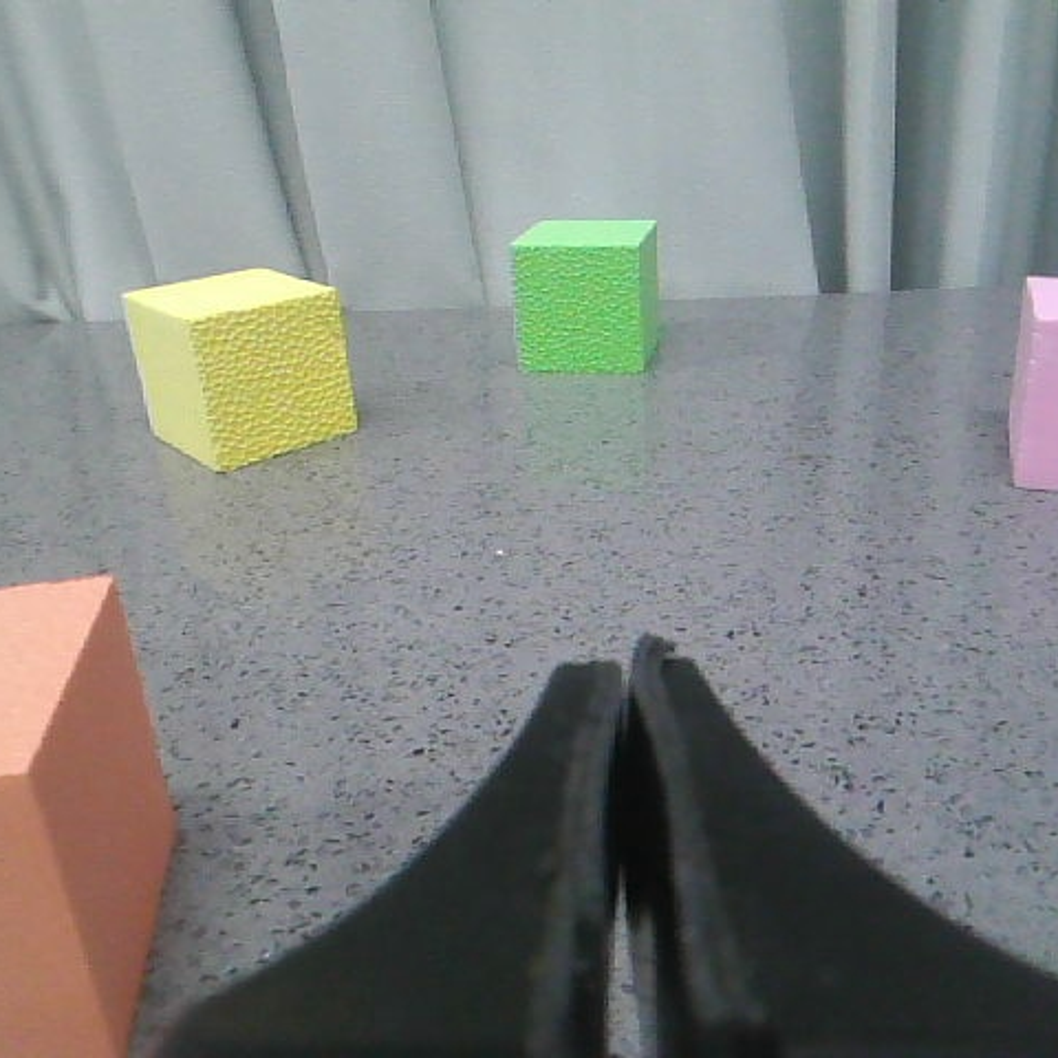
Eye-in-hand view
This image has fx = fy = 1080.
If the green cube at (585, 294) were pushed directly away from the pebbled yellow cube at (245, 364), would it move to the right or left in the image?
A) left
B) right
B
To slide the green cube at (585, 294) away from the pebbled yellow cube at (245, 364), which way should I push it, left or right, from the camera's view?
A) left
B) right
B
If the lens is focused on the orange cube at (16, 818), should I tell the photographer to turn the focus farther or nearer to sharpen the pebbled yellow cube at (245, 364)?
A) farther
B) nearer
A
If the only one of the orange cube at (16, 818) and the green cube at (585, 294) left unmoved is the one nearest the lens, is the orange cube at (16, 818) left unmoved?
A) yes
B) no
A
